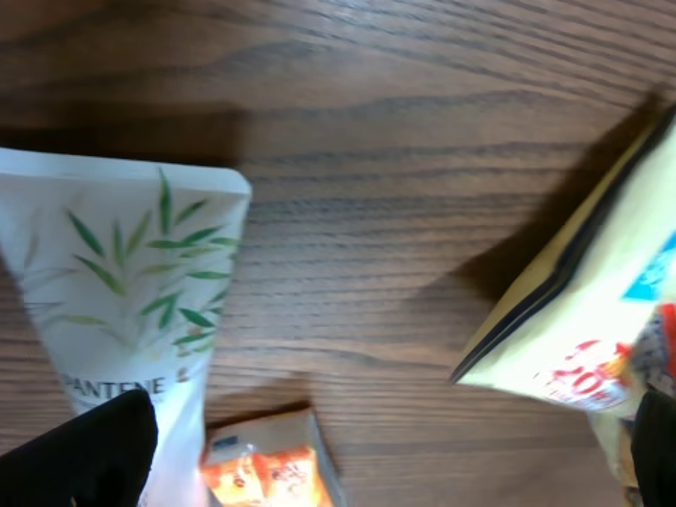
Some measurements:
In distance from the camera, the white Pantene tube at 117,230 compared with the small orange packet at 266,469 is closer.
To place the small orange packet at 266,469 at the white Pantene tube at 117,230, the robot would have to move it horizontally to the left in the image.
Considering only the image's vertical axis, the way the small orange packet at 266,469 lies from the white Pantene tube at 117,230 is down.
